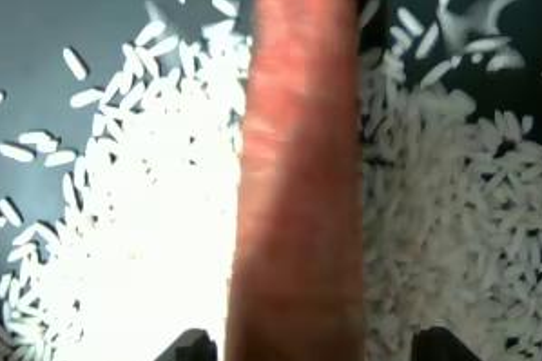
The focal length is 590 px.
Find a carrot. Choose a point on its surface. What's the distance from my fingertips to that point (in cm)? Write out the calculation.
Where the fingertips would meet: pixel (303, 360), depth ≈ 9.5 cm
Carrot: pixel (294, 347), depth ≈ 9.3 cm
Forward = object depth − fingertip depth = 9.3 − 9.5 = -0.2 cm
Right of the fingertips ≈ -0.1 cm
Down from the fingertips ≈ -0.3 cm
Distance = √(forward² + right² + down²) = √((-0.2)² + (-0.1)² + (-0.3)²) = 0.4 cm
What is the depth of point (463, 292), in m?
0.12
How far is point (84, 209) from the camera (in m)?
0.12
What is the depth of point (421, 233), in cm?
11.7
